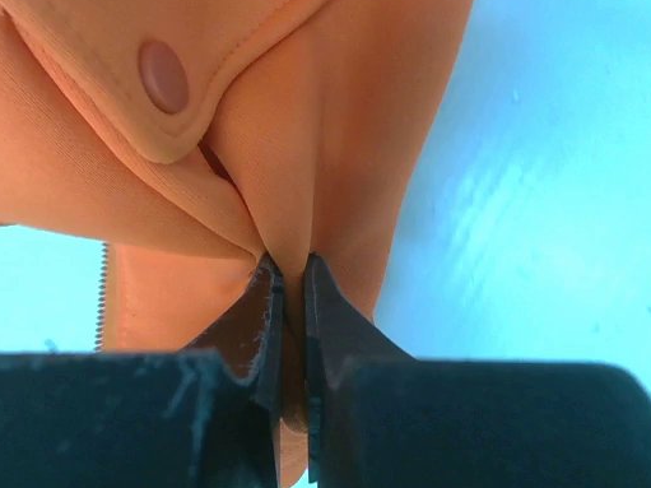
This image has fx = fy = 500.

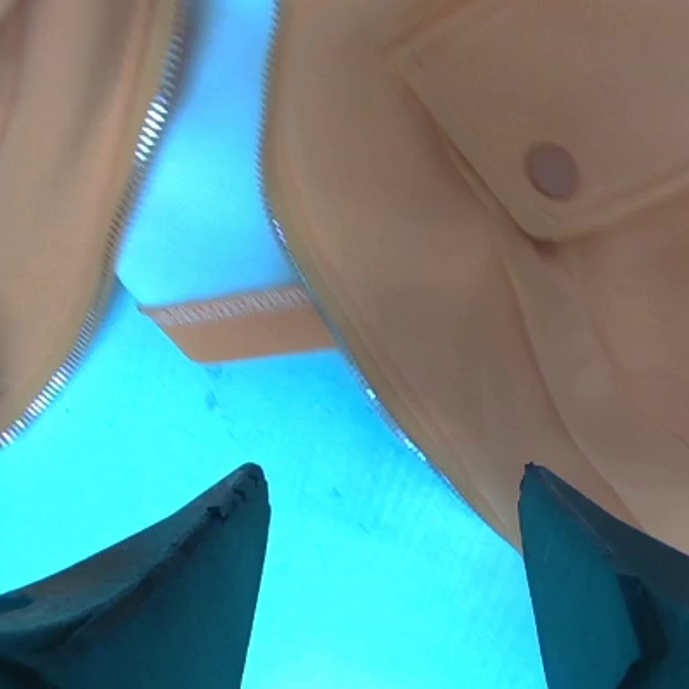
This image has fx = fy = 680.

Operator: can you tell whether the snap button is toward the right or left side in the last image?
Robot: right
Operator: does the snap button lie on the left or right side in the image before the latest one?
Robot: left
